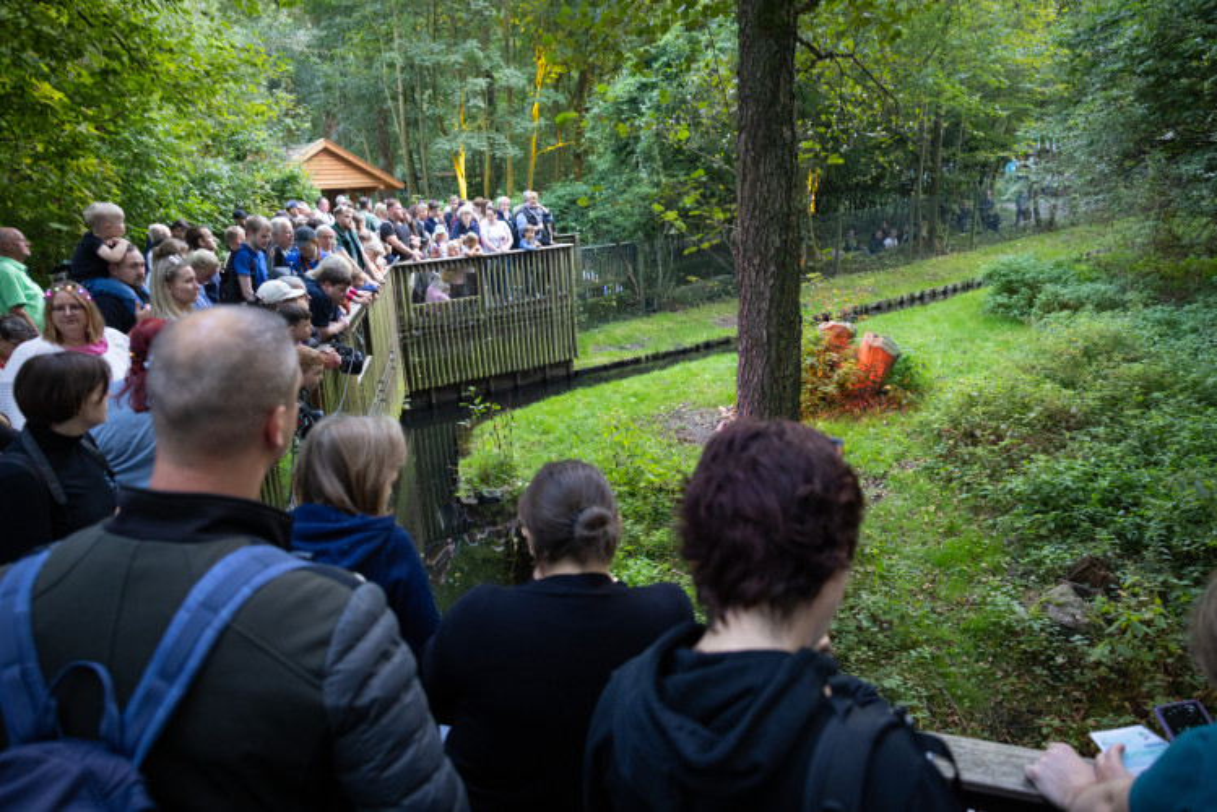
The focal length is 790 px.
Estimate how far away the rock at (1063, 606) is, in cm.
427.3
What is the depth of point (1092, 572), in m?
4.57
